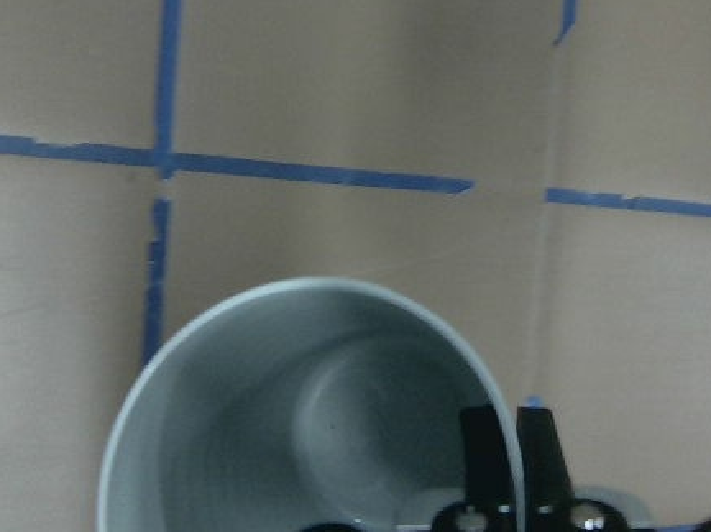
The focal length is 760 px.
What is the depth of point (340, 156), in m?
0.46
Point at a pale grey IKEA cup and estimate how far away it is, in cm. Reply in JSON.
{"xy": [302, 404], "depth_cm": 20.3}
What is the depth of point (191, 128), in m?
0.42
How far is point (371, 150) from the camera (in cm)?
46.1
